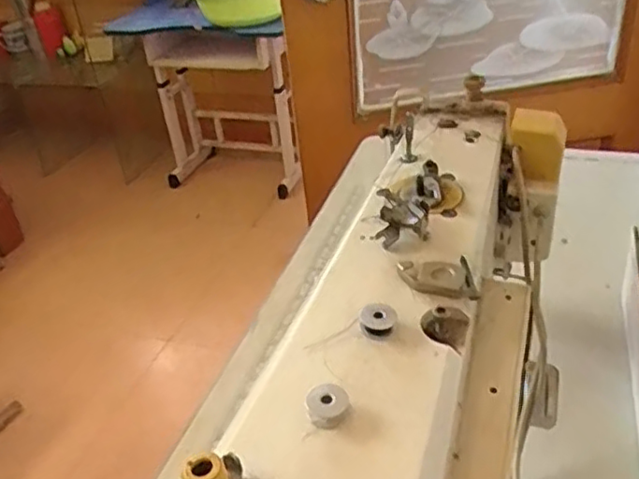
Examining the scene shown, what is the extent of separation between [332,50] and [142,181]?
66.96 inches

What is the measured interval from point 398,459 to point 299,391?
6.1 cm

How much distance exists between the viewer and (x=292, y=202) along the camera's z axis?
103.81 inches

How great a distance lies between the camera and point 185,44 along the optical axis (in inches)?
107.46

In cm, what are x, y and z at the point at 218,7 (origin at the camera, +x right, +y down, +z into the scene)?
(-40.1, -91.9, 259.1)

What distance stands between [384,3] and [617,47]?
1.775 feet

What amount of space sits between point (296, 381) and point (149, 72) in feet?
8.76

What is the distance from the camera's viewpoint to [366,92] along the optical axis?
139.3cm

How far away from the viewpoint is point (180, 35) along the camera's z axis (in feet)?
8.89

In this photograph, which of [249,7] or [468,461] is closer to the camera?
[468,461]

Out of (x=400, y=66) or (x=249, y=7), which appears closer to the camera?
(x=400, y=66)

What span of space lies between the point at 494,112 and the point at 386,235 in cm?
23.6

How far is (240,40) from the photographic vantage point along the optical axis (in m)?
2.72

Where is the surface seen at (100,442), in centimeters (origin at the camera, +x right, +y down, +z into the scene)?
(-52.4, 48.5, 156.3)

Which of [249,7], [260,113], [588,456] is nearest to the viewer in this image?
[588,456]

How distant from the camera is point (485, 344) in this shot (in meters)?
0.38

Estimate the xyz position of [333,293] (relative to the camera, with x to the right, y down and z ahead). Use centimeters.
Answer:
(0.8, 3.2, 39.2)

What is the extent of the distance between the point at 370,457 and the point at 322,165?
1251 millimetres

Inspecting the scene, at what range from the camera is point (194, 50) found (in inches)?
109.78

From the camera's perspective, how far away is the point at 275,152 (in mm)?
2763

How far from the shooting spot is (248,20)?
8.720 feet

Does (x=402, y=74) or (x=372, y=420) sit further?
(x=402, y=74)

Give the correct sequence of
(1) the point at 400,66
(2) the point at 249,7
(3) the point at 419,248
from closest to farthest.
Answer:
(3) the point at 419,248 < (1) the point at 400,66 < (2) the point at 249,7
